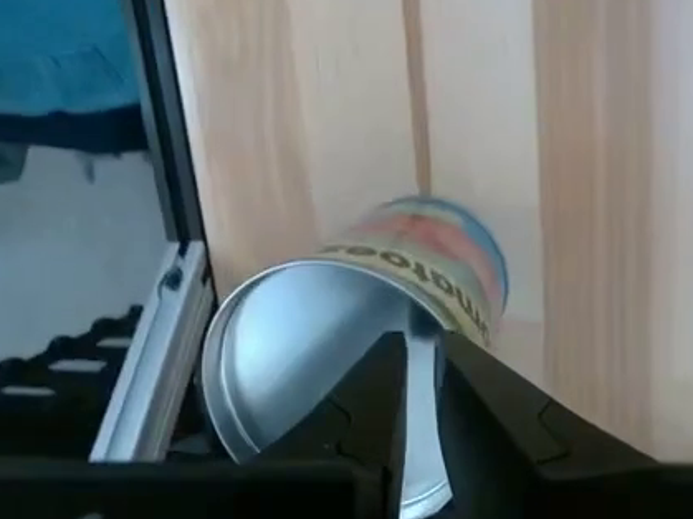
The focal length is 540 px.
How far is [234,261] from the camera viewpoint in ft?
0.793

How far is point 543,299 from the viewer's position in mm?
194

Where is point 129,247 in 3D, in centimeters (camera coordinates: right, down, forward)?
(-38.8, -2.2, 99.1)

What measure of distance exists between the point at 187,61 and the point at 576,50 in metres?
0.151

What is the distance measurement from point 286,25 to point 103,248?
2.989ft

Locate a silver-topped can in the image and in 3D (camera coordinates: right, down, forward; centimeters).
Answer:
(296, 347), at (-1.2, 2.2, 13.8)

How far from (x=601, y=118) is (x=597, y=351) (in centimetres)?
8.2

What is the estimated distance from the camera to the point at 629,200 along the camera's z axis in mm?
175

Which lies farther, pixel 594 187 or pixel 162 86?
pixel 162 86

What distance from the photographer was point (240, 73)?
219 millimetres

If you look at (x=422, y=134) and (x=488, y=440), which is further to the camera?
(x=422, y=134)

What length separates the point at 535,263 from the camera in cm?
19.2

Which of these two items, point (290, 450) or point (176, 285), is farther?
point (176, 285)

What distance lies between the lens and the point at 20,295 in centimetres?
111.6

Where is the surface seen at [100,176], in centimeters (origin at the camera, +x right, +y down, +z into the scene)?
(-43.4, -14.7, 97.6)

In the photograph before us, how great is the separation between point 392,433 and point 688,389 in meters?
0.164

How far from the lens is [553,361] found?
199 millimetres

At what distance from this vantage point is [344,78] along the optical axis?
0.203 m
